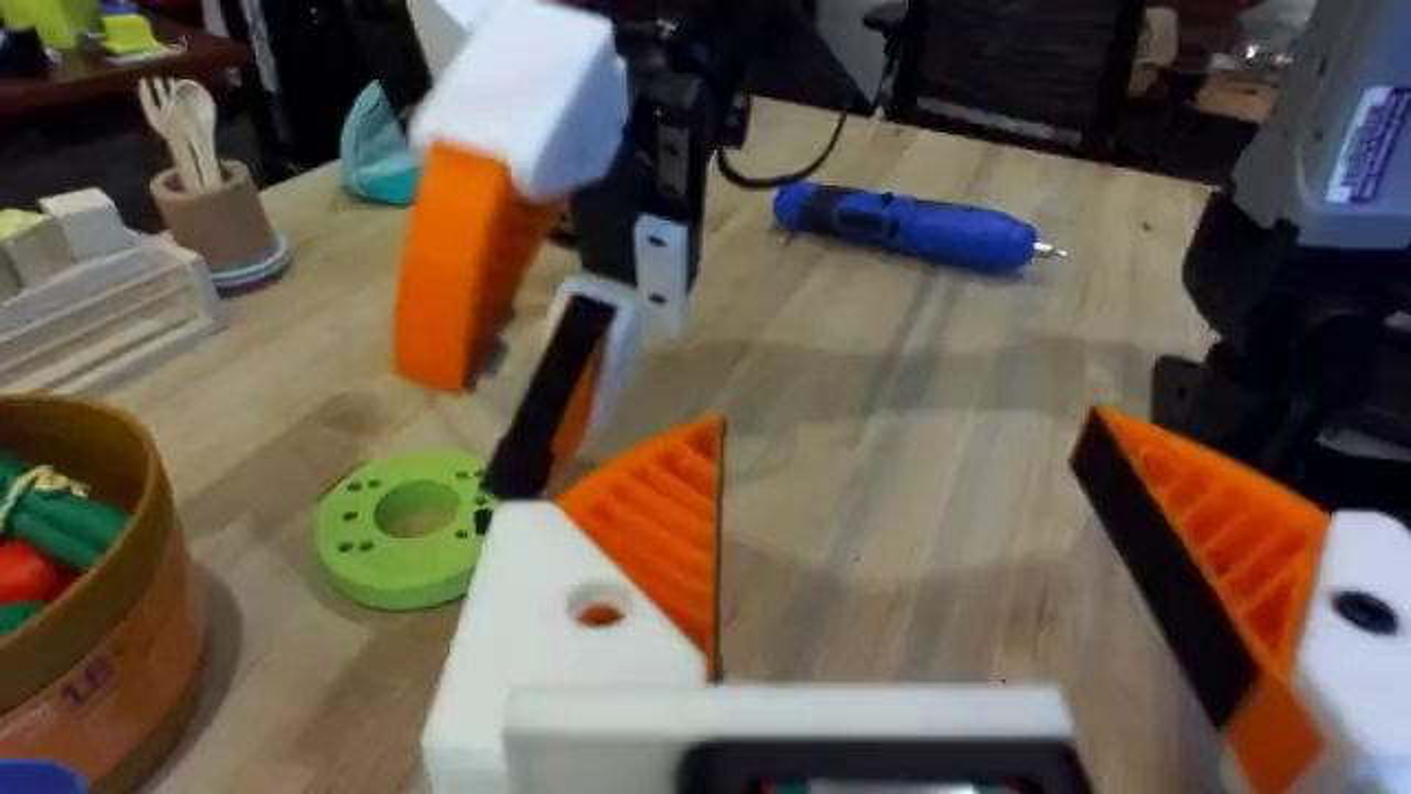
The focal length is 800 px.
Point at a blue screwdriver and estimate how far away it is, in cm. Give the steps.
Position in the image: (973, 239)
Edge pixels: (775, 198), (1058, 255)
Apparent size = sqrt((1058 - 775)^2 + (255 - 198)^2) = 289 px
Real size: about 23.9 cm
Distance = focal length * real size / apparent size = 800 * 23.9 / 289 = 66.2 cm
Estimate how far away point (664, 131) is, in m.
0.274
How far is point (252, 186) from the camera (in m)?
0.537
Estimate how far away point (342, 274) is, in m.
0.570
